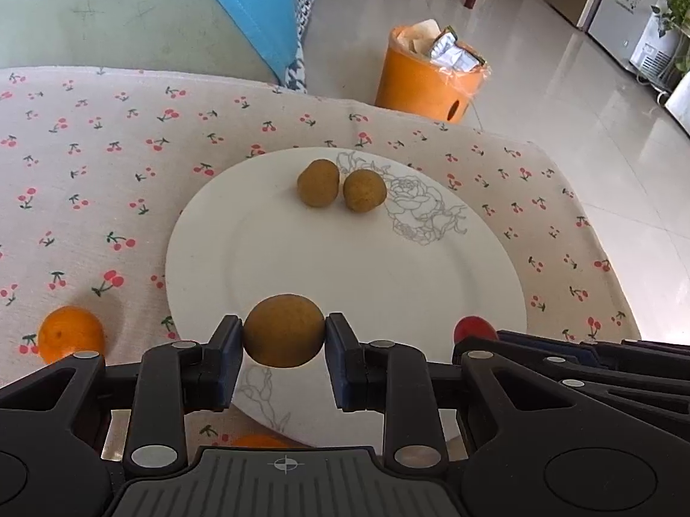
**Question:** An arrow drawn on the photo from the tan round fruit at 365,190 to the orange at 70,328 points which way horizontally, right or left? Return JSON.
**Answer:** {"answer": "left"}

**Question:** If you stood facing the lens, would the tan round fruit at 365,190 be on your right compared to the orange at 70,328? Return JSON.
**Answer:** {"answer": "no"}

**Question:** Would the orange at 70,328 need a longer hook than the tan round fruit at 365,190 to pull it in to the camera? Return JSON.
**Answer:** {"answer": "no"}

